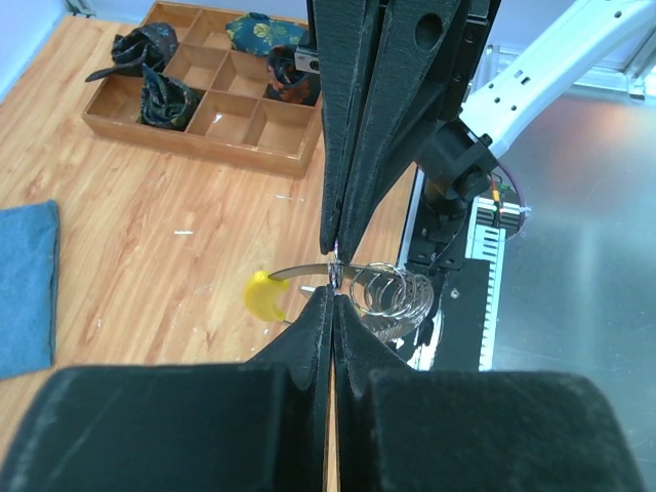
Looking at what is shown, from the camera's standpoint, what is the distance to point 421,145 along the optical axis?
0.178 meters

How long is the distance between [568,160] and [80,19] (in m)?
0.894

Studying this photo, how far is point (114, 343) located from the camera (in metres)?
0.501

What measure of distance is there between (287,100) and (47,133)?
406mm

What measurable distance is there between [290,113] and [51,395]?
598mm

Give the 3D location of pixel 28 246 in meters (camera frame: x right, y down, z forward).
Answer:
(-0.416, -0.004, 0.538)

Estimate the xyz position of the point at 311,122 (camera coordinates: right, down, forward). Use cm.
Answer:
(-3.3, -18.0, 56.8)

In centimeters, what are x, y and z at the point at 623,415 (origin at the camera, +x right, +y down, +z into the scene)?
(32.0, 18.3, 43.7)

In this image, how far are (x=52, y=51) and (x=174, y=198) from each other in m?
0.422

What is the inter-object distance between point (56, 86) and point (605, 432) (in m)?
0.875

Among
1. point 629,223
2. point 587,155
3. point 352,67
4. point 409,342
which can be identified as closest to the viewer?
point 352,67

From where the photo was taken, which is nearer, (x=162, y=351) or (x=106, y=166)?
(x=162, y=351)

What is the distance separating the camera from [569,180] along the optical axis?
0.562 m

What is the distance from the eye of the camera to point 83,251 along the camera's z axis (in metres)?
0.555

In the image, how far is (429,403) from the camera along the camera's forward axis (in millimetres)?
33

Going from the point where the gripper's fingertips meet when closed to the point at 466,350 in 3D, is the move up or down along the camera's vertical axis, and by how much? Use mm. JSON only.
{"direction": "down", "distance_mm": 101}

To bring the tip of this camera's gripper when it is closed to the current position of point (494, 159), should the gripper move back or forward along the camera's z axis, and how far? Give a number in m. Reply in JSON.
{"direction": "forward", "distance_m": 0.268}

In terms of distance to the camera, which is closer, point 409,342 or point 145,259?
point 409,342

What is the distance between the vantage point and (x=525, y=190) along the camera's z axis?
0.558 meters

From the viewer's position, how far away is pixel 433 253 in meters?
0.516

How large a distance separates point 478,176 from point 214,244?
347mm

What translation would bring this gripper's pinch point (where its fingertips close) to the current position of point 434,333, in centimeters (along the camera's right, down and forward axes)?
(12.1, 8.3, 33.5)

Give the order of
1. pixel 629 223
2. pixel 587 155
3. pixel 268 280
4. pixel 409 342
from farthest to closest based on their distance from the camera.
1. pixel 587 155
2. pixel 629 223
3. pixel 409 342
4. pixel 268 280

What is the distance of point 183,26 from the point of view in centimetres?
69.7

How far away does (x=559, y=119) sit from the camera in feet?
1.986

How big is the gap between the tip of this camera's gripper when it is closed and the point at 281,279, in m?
0.047

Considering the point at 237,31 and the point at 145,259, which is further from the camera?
the point at 237,31
